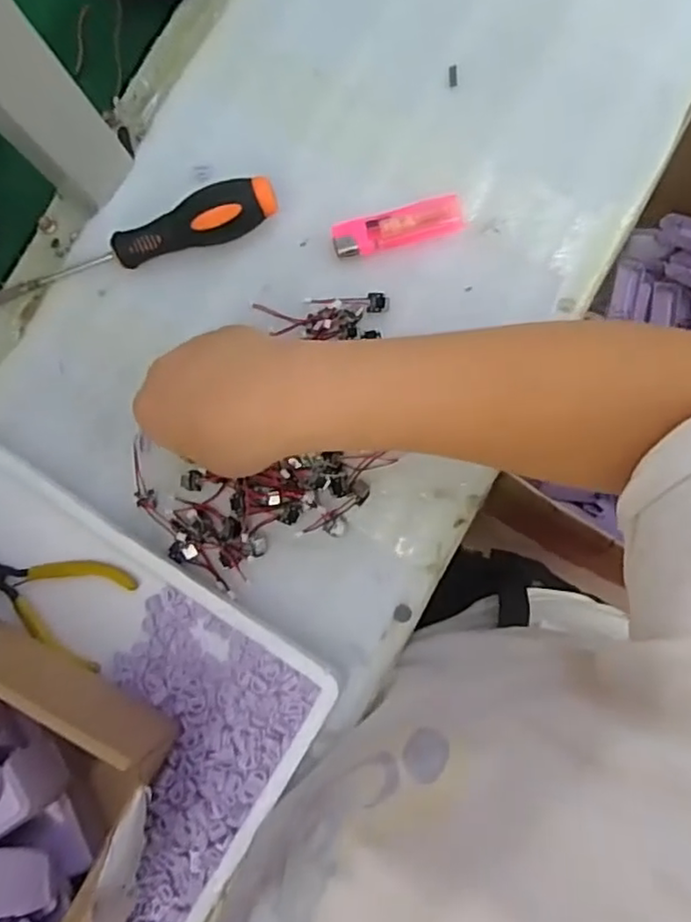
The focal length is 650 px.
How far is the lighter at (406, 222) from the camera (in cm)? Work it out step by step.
Edges: (333, 245), (463, 210)
Actual size ≈ 8.3 cm
Size in the image = √((463 - 333)² + (245 - 210)²) = 135 px
Depth = focal length · actual size / size in the image = 650 · 8.3 / 135 = 40.0 cm
